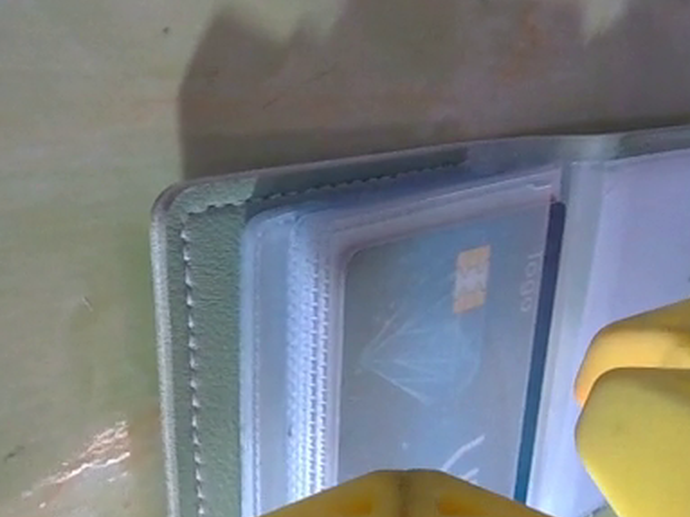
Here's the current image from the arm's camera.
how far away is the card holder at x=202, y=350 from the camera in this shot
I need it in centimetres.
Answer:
9.6
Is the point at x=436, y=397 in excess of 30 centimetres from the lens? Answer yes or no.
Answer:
No
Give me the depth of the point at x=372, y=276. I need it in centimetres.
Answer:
10.3
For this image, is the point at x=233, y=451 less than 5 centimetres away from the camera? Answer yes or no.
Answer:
No
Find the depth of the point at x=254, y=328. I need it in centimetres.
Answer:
9.7
